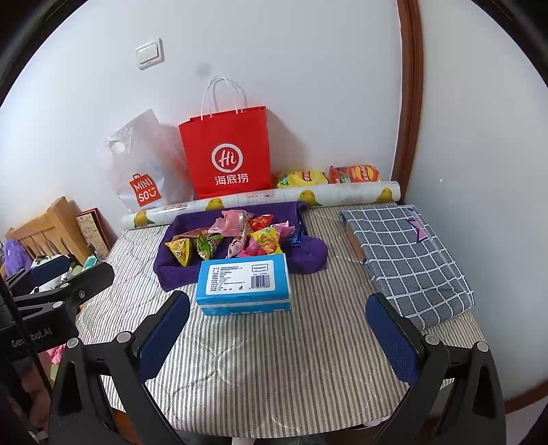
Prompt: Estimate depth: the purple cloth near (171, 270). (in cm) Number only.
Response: 39.0

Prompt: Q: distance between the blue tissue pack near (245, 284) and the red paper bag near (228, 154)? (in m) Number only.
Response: 0.353

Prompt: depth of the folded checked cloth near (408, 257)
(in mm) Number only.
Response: 391

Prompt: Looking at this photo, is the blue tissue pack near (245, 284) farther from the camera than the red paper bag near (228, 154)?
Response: no

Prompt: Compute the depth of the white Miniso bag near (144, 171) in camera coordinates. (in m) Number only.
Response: 0.479

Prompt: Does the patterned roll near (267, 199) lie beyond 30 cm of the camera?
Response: yes

